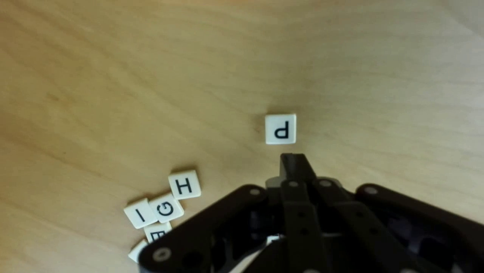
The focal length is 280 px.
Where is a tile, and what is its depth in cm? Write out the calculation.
Pixel: (183, 179)
Opposite edges: (170, 188), (199, 182)
Apparent size = sqrt((199 - 170)^2 + (188 - 182)^2) = 30 px
Actual size ≈ 2.0 cm
Distance from the camera = focal length * actual size / apparent size = 280 * 2.0 / 30 = 18.7 cm
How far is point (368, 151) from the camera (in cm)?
17.8
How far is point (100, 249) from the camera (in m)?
0.212
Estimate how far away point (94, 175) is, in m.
0.192
